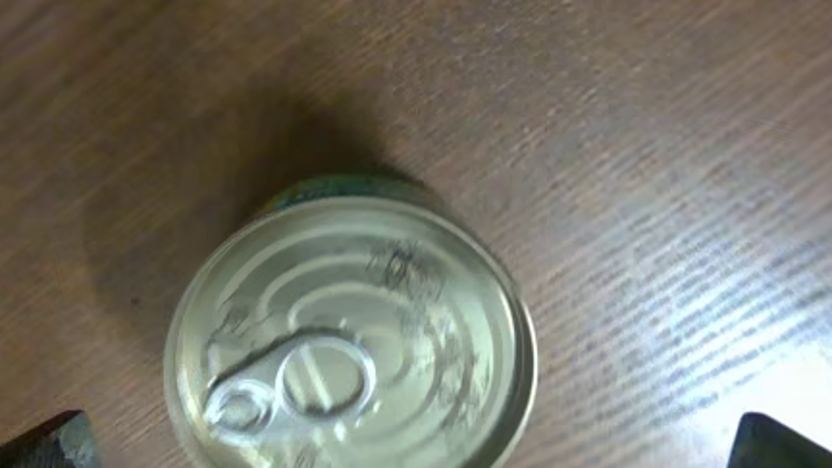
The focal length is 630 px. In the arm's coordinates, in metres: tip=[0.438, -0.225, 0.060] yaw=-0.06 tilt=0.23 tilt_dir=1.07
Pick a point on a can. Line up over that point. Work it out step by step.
Can: at (349, 359)
Spot straight below the gripper: (401, 347)
Gap right in the picture ≈ -0.011 m
Gap up in the picture ≈ -0.002 m
Picture right, in the arm's axes = (cos(yaw), sin(yaw)) = (cos(-0.06), sin(-0.06)) = (0.998, -0.060)
Picture up, in the arm's axes = (-sin(yaw), cos(yaw)) = (0.060, 0.998)
Move = gap right × picture right + gap up × picture up = -0.011 × (0.998, -0.060) + (-0.002) × (0.060, 0.998) = (-0.011, -0.001) m
Target = tip + move = (0.438, -0.225) + (-0.011, -0.001) = (0.427, -0.226) m
Distance to move = √((-0.011)² + (-0.001)²) = 0.011 m
Lined up to begin with (within 0.02 m)? 0.011 < 0.02, so yes
